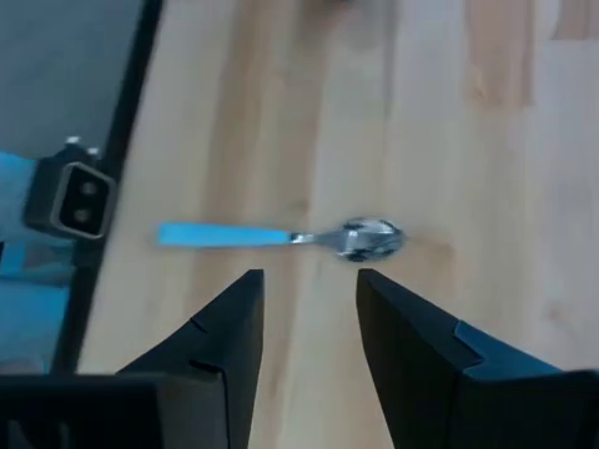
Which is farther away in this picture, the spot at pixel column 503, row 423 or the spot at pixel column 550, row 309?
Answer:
the spot at pixel column 550, row 309
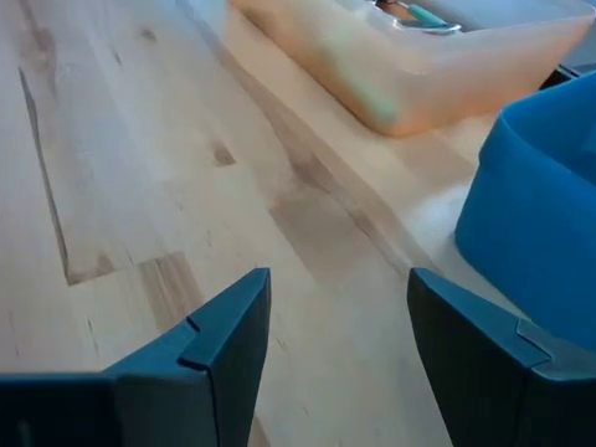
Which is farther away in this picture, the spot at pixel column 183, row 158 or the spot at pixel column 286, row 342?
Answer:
the spot at pixel column 183, row 158
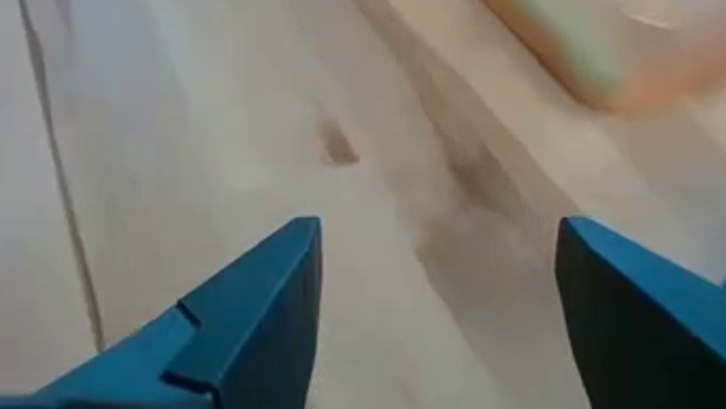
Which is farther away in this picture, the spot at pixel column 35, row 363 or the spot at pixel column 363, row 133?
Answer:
the spot at pixel column 363, row 133
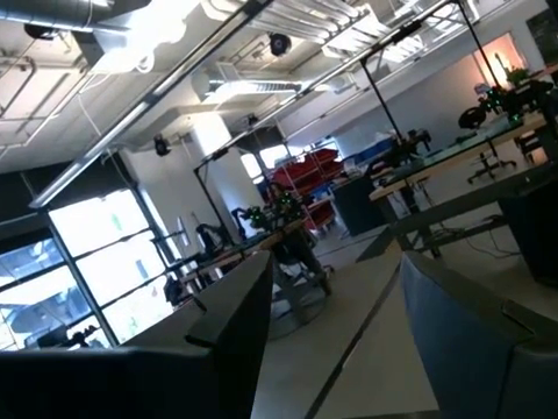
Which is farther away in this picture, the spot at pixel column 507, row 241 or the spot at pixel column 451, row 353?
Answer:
the spot at pixel column 507, row 241
